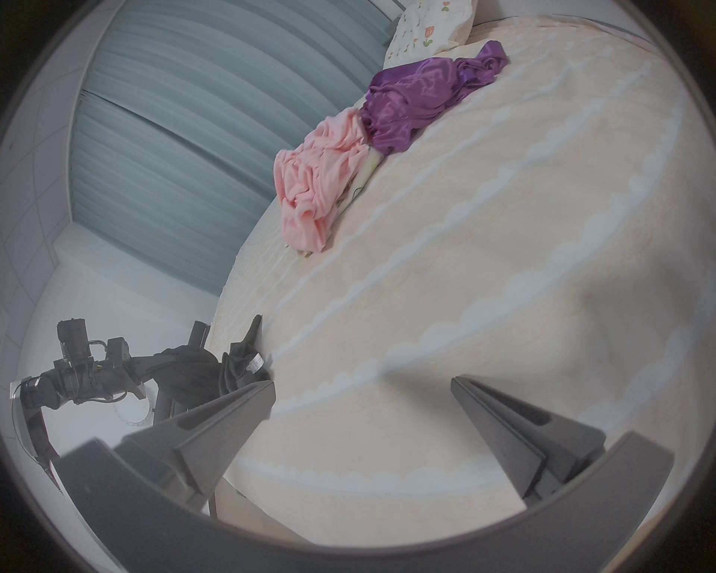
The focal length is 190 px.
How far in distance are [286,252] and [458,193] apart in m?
0.36

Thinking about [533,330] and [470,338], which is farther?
[470,338]

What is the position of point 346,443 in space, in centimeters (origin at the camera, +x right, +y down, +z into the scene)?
(-0.8, 11.7, 12.0)

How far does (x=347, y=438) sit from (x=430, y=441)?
0.218 feet

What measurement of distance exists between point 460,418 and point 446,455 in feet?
0.07

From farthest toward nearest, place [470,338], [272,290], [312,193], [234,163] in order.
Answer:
1. [234,163]
2. [272,290]
3. [312,193]
4. [470,338]

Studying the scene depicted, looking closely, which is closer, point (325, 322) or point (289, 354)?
point (325, 322)

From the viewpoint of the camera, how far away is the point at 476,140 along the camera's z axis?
143mm

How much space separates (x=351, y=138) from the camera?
0.24 metres

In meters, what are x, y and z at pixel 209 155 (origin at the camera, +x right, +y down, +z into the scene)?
(-1.164, -1.028, 1.093)

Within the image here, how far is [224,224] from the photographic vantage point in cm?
160.1

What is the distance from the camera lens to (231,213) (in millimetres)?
1532

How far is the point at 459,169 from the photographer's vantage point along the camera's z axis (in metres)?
0.15

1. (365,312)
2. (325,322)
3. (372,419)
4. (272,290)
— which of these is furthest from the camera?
(272,290)

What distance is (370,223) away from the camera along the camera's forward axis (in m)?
0.21

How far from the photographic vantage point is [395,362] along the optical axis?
0.409 feet

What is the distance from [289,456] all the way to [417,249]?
236 mm

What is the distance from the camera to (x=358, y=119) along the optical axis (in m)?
0.23

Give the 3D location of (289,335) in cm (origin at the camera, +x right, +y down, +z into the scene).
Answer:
(-9.2, 6.6, 24.8)

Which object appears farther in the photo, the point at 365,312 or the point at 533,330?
the point at 365,312

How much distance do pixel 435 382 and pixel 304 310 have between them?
18.4 centimetres

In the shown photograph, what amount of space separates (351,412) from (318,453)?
57mm

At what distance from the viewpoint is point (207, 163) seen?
1.13 m
